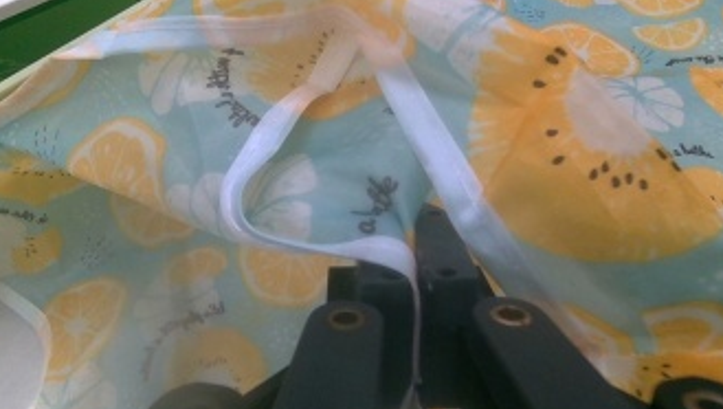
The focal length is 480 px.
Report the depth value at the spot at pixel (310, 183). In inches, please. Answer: 5.8
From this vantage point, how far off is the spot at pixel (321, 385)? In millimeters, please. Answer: 58
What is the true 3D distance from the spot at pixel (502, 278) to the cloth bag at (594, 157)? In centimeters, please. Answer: 3.9
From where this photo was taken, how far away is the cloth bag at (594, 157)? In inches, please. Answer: 4.9
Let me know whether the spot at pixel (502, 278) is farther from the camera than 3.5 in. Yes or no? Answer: Yes.
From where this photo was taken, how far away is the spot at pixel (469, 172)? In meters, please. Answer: 0.141
